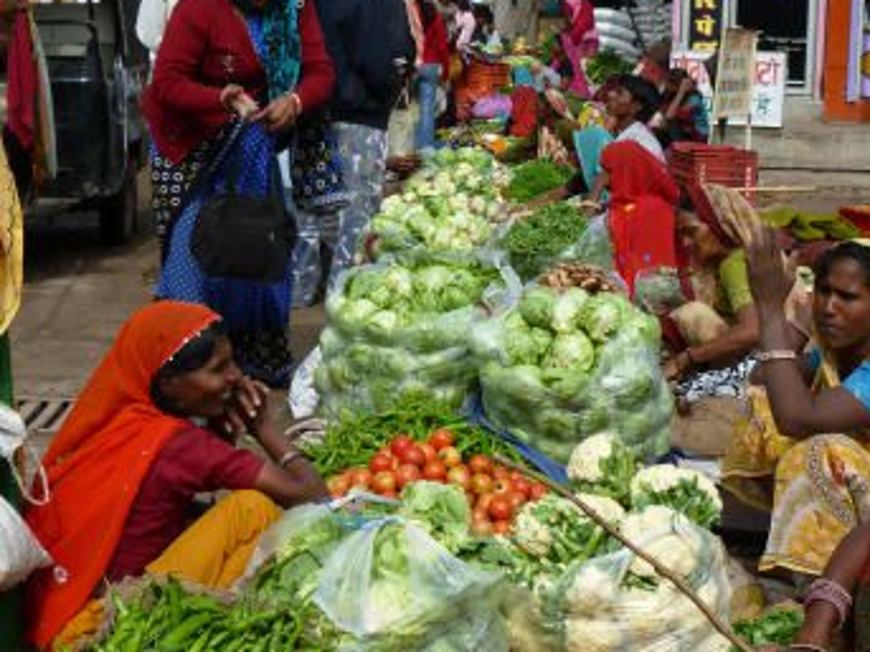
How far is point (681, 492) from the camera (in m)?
3.959
